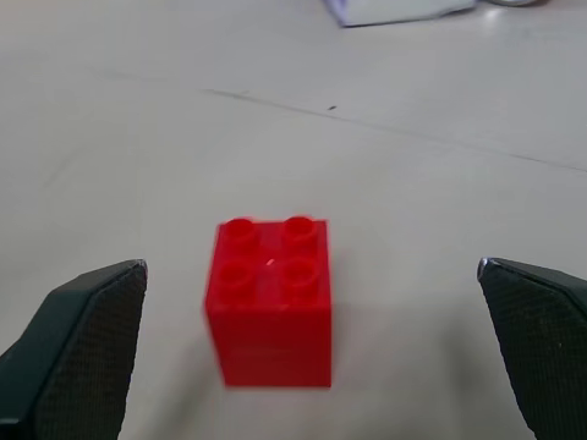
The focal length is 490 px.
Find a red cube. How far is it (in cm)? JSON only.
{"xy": [269, 301], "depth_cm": 11.0}
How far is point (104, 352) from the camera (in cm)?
7.6
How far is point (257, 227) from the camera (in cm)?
12.6
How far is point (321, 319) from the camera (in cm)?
10.9
